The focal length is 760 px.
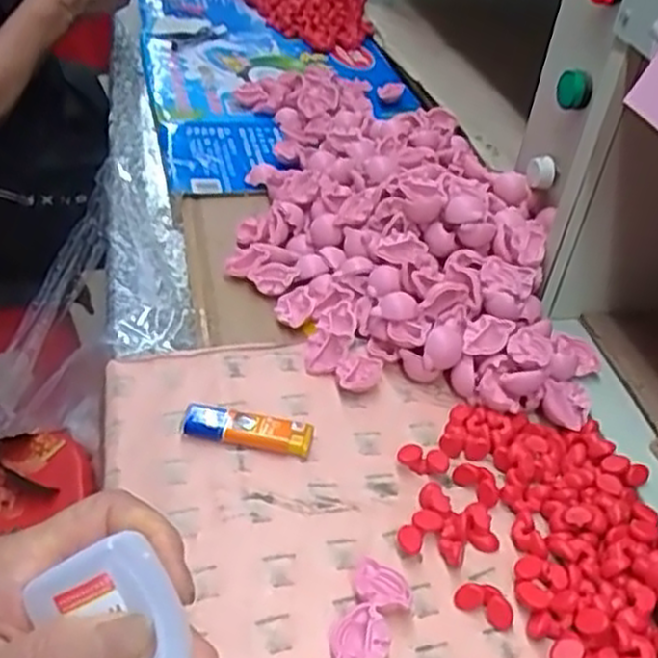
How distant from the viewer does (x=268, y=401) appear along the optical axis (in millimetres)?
500

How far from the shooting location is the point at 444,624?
385 millimetres

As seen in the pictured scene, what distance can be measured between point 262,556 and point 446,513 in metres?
0.11

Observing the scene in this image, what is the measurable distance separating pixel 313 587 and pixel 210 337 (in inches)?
8.62

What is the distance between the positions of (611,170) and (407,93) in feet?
1.47

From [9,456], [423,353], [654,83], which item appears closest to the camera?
[654,83]

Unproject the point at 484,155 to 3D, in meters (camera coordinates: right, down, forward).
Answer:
(0.157, -0.174, 0.775)

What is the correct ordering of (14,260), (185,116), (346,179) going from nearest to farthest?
1. (346,179)
2. (185,116)
3. (14,260)

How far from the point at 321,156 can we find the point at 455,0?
0.48 metres

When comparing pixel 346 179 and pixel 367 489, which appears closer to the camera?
pixel 367 489

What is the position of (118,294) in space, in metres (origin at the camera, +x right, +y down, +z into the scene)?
(-0.162, -0.026, 0.592)

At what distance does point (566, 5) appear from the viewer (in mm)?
674

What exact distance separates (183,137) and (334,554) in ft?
1.75

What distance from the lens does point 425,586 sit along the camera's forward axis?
0.40 meters

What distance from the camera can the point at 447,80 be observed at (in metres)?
1.03

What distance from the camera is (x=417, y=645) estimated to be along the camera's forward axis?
0.37 m

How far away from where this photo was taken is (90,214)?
79.7 centimetres

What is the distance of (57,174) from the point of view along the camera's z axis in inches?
38.74

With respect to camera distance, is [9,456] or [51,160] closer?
[9,456]

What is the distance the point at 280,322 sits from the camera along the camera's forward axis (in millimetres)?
562

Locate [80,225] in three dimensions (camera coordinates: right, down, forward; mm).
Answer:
(-255, -105, 797)

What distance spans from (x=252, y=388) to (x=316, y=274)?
0.13m

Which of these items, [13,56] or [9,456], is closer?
[9,456]
